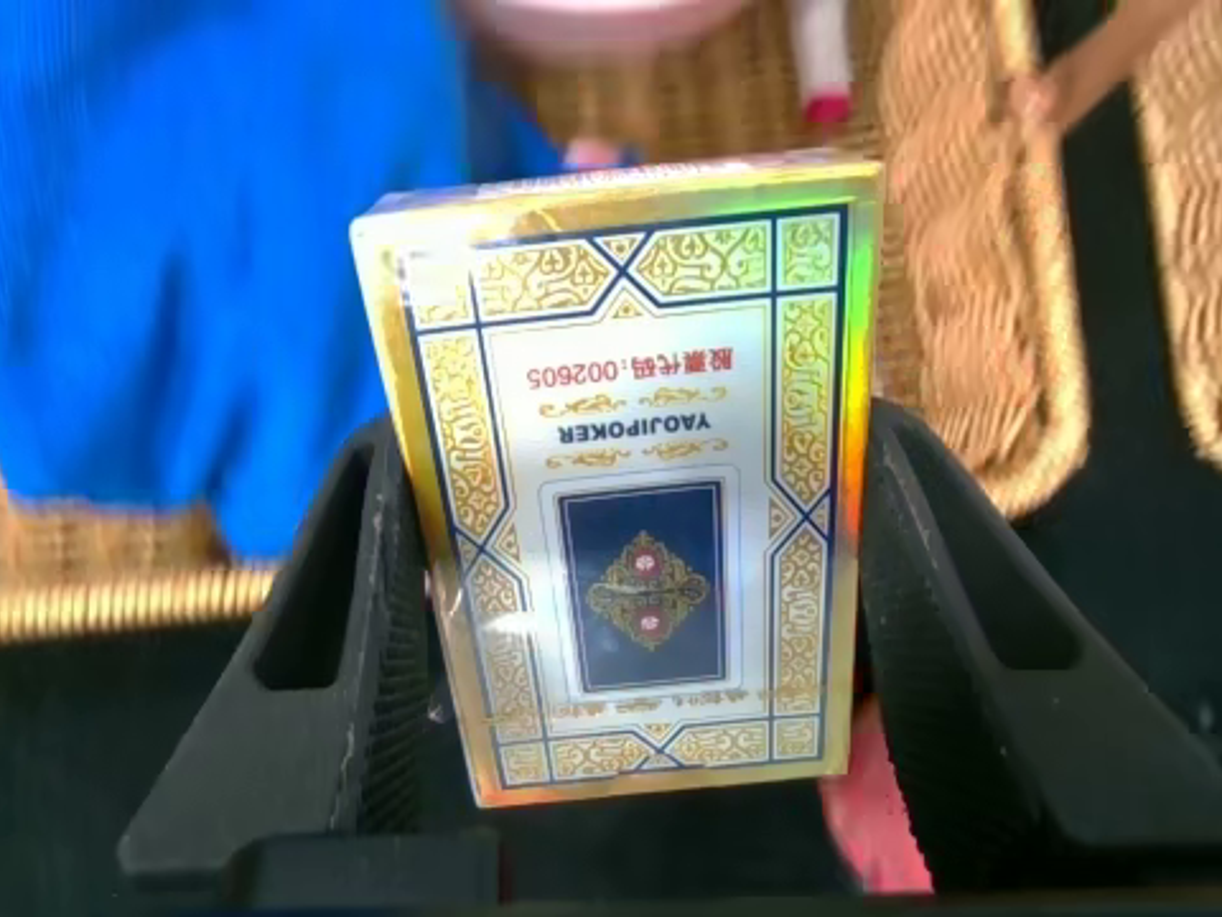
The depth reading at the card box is 4.0 inches.
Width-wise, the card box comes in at 2.2 inches.
